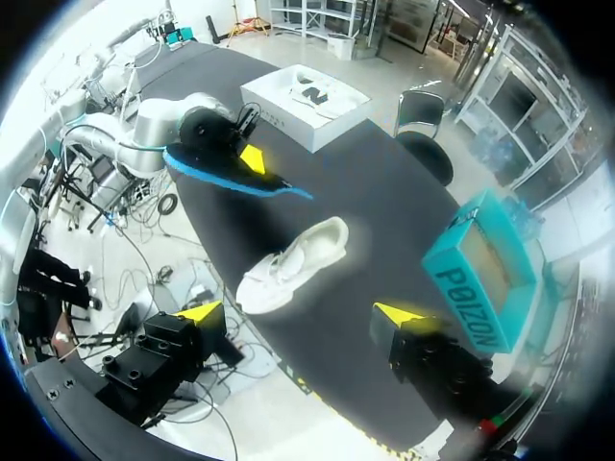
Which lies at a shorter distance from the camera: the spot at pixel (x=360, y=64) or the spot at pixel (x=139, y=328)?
spot at pixel (x=139, y=328)
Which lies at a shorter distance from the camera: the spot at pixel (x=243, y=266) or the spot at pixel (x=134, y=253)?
spot at pixel (x=243, y=266)
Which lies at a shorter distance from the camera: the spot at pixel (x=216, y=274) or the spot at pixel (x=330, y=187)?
spot at pixel (x=330, y=187)
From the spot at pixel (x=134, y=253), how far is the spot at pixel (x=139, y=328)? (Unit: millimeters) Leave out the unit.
767
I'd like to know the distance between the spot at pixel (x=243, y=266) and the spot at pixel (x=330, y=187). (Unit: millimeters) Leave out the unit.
309
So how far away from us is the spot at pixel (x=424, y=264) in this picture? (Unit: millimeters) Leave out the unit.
467
